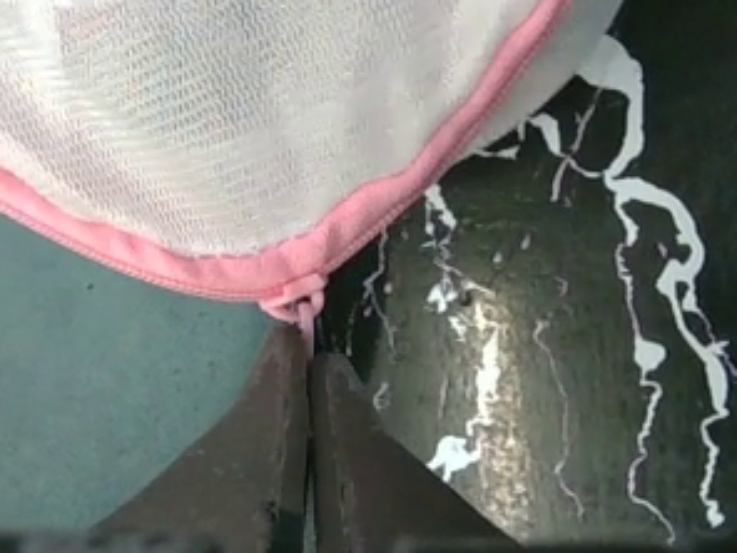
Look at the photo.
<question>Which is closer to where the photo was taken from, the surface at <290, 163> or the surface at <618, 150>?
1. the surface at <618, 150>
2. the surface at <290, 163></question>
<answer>2</answer>
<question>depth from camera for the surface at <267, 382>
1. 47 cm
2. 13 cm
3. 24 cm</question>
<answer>2</answer>
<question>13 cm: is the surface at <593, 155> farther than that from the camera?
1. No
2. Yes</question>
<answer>2</answer>
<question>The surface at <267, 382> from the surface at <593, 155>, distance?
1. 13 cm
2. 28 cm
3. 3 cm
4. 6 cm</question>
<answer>1</answer>
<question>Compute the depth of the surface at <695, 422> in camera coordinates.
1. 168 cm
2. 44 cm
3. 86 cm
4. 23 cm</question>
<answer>4</answer>
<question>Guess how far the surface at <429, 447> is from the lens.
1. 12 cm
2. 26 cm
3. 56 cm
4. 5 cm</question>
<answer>2</answer>
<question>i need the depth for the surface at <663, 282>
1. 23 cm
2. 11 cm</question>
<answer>1</answer>
